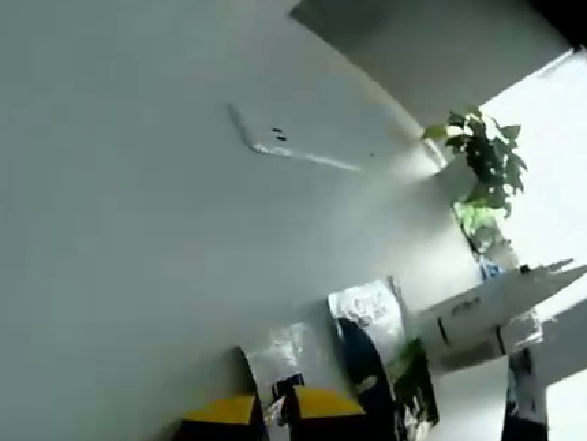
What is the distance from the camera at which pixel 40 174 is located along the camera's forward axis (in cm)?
9.2

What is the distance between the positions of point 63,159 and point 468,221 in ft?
3.582

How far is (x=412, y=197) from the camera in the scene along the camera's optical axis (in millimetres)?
478

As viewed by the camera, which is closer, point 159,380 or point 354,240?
point 159,380

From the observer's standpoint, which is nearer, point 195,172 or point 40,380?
point 40,380

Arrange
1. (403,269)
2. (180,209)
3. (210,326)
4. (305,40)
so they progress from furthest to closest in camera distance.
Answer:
(305,40) → (403,269) → (180,209) → (210,326)

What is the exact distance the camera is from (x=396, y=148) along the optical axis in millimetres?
594

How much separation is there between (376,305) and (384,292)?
2.3 centimetres

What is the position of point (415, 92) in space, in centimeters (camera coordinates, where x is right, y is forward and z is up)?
(107.4, 221.7, 115.1)

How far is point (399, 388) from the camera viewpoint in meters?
0.181

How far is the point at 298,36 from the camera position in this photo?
586 mm

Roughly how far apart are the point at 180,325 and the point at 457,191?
947 millimetres

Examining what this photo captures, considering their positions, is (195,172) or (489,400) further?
(489,400)

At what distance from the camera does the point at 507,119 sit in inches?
70.53

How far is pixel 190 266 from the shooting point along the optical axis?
0.127 m

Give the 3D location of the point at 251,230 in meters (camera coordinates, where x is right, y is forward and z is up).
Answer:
(-0.024, 0.167, -0.005)

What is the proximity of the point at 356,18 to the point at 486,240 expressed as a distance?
99.20 inches

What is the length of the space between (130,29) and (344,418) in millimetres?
308

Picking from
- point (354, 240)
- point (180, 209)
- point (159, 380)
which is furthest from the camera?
point (354, 240)

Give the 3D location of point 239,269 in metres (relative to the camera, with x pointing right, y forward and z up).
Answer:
(-0.028, 0.146, -0.025)

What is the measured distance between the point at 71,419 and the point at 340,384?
144 millimetres

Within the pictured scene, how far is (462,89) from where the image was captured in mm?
1974

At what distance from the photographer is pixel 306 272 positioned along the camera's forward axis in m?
0.182
